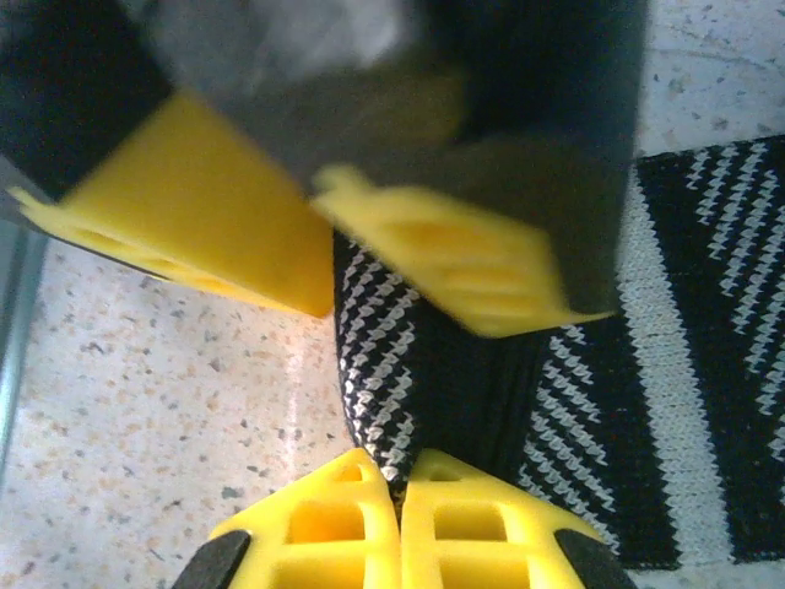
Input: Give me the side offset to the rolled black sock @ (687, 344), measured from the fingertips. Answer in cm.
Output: right by 6 cm
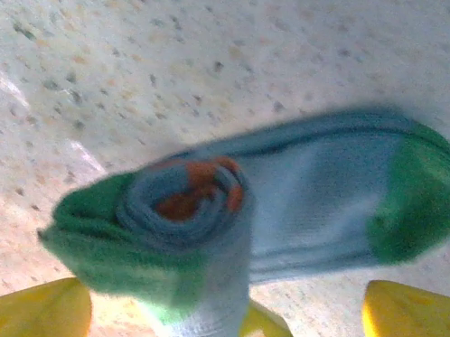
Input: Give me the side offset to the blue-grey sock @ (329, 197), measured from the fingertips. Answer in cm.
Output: right by 4 cm
